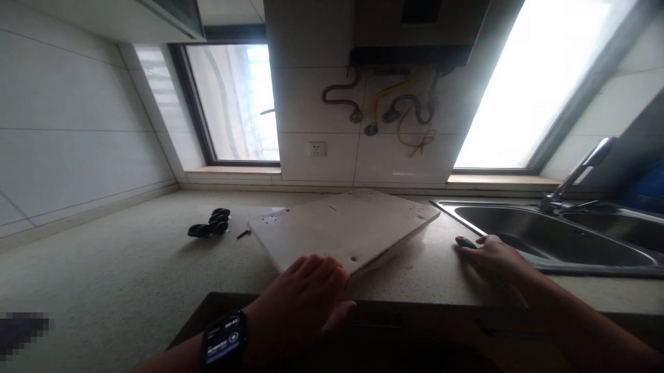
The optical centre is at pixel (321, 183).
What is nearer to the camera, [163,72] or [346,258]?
[346,258]

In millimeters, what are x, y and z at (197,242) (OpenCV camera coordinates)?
(-357, 224, 467)

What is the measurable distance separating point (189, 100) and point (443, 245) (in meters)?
1.36

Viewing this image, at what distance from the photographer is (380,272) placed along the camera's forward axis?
0.35 meters

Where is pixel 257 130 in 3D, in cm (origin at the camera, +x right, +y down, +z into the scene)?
(-60.1, -67.6, 152.8)

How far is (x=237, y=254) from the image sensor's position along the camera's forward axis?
41.2 centimetres

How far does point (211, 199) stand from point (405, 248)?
2.694 feet

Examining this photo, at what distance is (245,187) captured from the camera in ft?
2.80

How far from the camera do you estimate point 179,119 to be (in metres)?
0.88

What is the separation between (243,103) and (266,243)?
1.53m

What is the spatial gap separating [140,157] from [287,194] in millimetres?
702

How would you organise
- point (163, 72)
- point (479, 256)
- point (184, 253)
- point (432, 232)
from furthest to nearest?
1. point (163, 72)
2. point (432, 232)
3. point (184, 253)
4. point (479, 256)

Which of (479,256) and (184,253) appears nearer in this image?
(479,256)

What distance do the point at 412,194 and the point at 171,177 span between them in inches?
50.62

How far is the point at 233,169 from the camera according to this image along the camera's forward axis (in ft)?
2.90

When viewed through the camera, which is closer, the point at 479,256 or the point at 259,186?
the point at 479,256

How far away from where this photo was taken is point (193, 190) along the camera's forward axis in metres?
0.89

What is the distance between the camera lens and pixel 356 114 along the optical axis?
62.8 cm

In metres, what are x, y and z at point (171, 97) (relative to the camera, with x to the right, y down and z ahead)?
(-0.762, -0.585, 0.821)

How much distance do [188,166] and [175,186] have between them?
0.536ft

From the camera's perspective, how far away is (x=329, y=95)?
57.2cm

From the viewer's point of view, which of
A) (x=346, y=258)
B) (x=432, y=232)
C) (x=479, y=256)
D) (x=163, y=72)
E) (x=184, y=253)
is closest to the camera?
(x=346, y=258)

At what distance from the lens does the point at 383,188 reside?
0.82 meters
